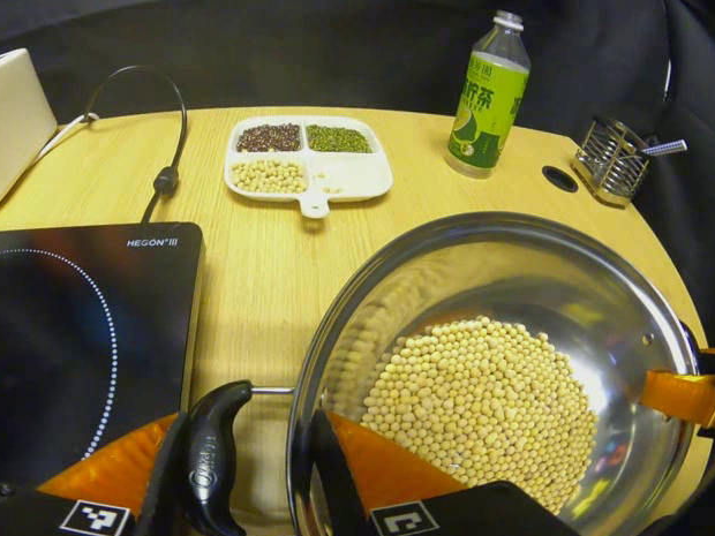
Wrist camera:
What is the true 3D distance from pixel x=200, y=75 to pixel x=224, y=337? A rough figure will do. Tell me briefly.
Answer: Approximately 459 millimetres.
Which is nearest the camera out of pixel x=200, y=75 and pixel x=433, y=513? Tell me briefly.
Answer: Pixel x=433, y=513, by the look of it.
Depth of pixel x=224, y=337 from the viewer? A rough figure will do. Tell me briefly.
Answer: It's roughly 218 millimetres from the lens.
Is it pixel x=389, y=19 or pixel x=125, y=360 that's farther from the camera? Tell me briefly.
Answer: That's pixel x=389, y=19.
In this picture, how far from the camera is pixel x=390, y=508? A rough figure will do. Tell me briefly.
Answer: Maybe 73 millimetres.
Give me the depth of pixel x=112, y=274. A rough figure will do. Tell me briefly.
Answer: I'd estimate 178 millimetres.
